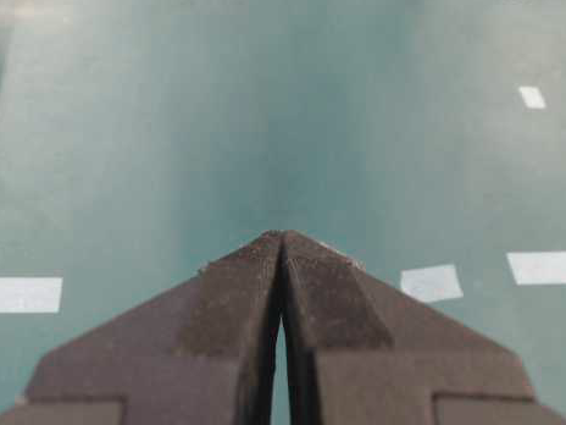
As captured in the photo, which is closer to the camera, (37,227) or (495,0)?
(37,227)

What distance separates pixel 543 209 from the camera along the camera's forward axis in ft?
1.201

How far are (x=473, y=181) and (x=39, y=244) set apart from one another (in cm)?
20.3

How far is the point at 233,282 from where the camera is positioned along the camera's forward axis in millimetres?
115

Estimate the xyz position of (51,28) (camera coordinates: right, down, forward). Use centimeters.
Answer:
(-12.9, -10.3, 43.1)

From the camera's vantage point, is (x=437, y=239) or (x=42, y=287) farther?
(x=437, y=239)

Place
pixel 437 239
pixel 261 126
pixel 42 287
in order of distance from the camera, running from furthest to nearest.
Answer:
1. pixel 261 126
2. pixel 437 239
3. pixel 42 287

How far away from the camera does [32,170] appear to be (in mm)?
355

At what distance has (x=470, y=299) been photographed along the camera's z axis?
0.326m

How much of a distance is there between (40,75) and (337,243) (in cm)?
18.4

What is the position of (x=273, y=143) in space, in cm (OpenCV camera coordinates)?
(-0.5, -3.4, 38.2)

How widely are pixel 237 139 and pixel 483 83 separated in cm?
14.4

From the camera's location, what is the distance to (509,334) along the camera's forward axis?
1.035 ft

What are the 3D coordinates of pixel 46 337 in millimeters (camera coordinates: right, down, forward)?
(-91, 48, 295)

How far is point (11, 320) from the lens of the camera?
299 millimetres

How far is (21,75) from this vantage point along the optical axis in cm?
40.2

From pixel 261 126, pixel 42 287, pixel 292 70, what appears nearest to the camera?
pixel 42 287

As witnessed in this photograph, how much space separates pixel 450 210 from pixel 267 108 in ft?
0.353

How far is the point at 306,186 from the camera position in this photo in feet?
1.192

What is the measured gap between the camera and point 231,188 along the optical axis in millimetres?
358

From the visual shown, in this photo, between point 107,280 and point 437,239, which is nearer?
point 107,280

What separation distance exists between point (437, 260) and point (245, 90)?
139 millimetres

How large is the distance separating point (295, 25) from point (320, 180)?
127mm
